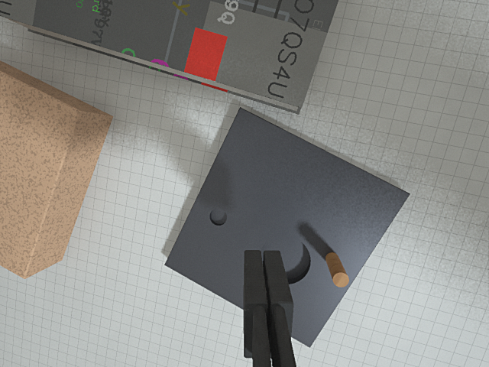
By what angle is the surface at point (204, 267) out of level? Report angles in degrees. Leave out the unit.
0

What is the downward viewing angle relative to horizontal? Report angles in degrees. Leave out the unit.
78

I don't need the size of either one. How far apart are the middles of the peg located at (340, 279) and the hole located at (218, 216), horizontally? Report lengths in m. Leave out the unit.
0.077

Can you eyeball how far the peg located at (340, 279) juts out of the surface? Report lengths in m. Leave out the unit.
0.028

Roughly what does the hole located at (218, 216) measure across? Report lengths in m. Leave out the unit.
0.012

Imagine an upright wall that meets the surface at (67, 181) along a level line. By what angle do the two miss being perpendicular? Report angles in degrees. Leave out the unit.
90

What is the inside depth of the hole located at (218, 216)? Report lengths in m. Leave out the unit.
0.004

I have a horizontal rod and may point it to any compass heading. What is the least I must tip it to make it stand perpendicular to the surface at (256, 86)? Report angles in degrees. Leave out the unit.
90

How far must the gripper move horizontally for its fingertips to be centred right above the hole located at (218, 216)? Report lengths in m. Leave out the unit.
0.036

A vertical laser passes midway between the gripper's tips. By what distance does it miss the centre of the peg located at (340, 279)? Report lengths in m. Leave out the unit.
0.042

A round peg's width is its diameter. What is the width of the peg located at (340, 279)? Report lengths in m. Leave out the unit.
0.008

